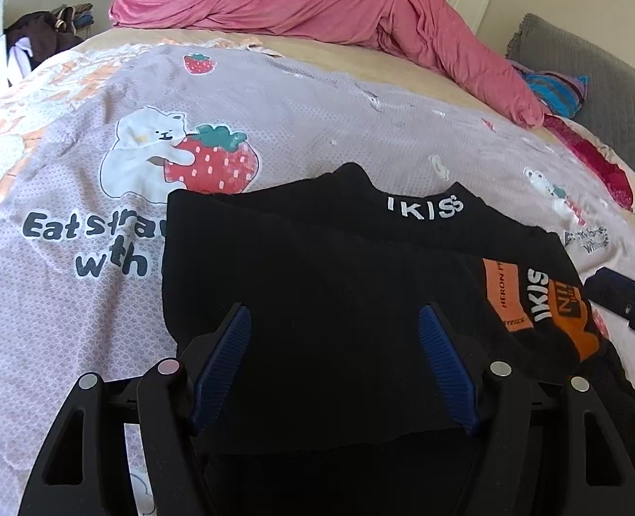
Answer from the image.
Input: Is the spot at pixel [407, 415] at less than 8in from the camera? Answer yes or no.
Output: Yes
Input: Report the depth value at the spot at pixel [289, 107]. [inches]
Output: 13.1in
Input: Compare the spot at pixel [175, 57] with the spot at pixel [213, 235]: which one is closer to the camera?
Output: The spot at pixel [213, 235]
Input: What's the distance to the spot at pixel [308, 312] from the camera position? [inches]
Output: 6.2in
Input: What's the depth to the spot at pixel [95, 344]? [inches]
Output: 4.7in
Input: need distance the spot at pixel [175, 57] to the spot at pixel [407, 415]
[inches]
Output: 21.0in
